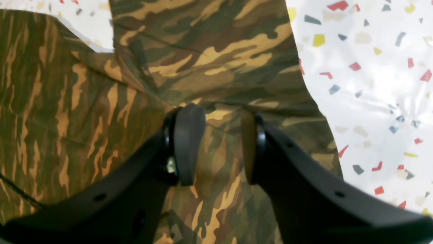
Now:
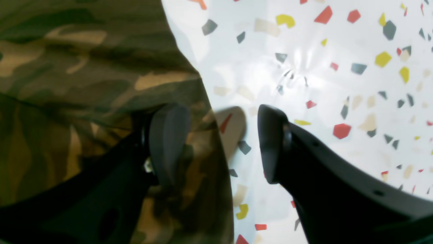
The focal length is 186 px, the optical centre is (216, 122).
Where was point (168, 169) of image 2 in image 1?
on the gripper
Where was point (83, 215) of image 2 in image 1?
on the gripper
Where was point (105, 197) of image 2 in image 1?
on the gripper
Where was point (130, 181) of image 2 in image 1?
on the gripper
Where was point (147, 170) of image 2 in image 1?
on the gripper
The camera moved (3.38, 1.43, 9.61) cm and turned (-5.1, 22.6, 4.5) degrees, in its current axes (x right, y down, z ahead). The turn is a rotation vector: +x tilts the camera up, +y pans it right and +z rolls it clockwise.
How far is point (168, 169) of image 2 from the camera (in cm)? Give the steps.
In image 1: it moves with the camera, so can't triangulate
Depth by eye ~ 8.4 cm
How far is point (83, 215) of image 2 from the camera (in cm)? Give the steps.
In image 1: it moves with the camera, so can't triangulate
Depth by eye ~ 5.1 cm
